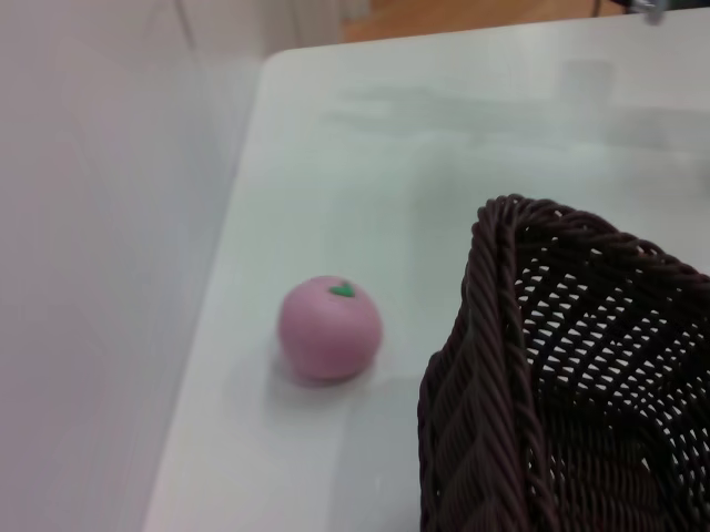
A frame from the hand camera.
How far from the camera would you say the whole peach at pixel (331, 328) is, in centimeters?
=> 39.1 cm.
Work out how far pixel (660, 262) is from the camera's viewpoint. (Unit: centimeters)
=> 30.0 cm.
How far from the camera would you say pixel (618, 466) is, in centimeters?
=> 34.1 cm.
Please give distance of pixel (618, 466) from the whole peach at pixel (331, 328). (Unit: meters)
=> 0.166 m.
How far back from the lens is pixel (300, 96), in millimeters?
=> 659 mm.
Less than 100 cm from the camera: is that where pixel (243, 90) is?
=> Yes.
